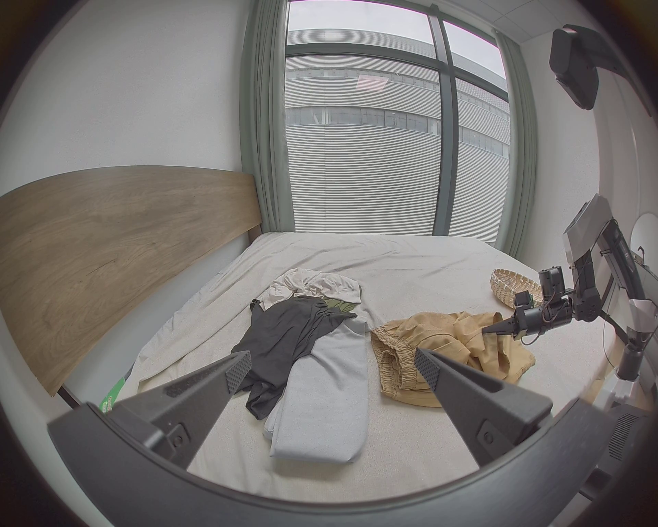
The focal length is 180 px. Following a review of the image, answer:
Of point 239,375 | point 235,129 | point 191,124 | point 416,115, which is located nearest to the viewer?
point 239,375

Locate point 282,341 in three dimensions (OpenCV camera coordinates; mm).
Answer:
(-107, 174, 377)

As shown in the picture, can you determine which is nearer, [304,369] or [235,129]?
[304,369]

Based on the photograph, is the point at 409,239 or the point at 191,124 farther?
the point at 409,239

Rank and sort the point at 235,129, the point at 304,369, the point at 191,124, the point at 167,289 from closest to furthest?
1. the point at 304,369
2. the point at 167,289
3. the point at 191,124
4. the point at 235,129

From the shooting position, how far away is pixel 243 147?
1.113 m

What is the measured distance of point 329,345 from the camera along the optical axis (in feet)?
1.277

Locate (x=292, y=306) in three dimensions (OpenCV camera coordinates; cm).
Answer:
(-10.2, 11.6, 48.0)

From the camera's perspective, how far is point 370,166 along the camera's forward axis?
1.338 meters

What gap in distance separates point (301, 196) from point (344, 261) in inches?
32.55

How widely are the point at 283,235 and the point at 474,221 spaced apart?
1.776 m

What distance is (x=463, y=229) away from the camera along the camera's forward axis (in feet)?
4.781

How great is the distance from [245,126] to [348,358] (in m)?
1.557

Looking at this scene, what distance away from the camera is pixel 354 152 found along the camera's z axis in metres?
1.292

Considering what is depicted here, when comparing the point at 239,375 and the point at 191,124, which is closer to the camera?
the point at 239,375

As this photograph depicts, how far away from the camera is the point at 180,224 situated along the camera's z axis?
54.0 centimetres

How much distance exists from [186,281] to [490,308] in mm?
1165

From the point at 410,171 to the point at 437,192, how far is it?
13.25 inches

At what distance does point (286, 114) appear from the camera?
115.8cm

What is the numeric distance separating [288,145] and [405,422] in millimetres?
1675

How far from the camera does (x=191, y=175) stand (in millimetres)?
578

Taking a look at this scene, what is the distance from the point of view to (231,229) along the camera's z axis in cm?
91.5

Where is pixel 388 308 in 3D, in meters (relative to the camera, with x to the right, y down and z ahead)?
(0.190, 0.142, 0.545)
